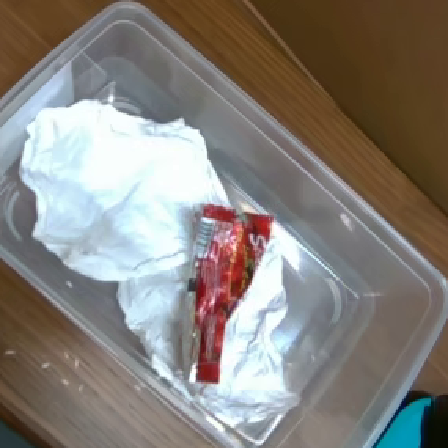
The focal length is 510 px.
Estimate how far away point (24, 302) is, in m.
0.397
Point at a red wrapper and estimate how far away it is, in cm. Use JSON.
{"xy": [233, 233], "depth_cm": 40.1}
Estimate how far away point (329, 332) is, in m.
0.447
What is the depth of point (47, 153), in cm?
37.4
